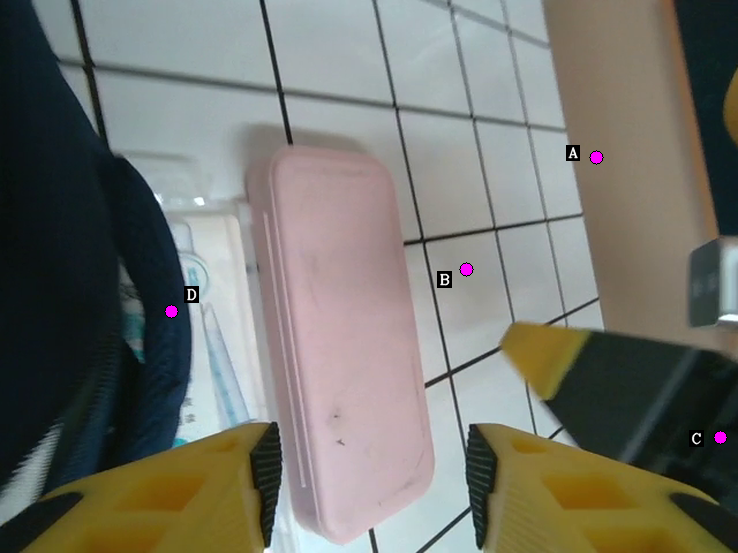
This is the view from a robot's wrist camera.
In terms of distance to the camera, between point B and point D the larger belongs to point B.
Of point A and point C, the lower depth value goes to point C.
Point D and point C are 20.8 centimeters apart.
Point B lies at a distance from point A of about 32.1 centimeters.
